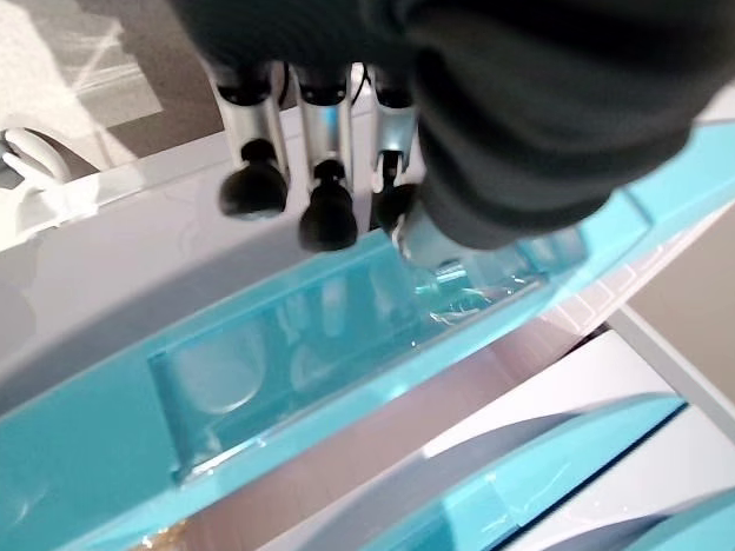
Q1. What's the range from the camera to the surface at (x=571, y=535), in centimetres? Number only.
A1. 19.3

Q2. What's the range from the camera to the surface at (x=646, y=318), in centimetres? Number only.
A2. 29.4

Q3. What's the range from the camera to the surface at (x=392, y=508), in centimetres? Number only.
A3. 20.7

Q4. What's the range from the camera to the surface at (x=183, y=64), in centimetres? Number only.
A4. 59.6

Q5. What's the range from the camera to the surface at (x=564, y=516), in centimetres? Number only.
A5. 20.0

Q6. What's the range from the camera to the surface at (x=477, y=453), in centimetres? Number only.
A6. 22.5

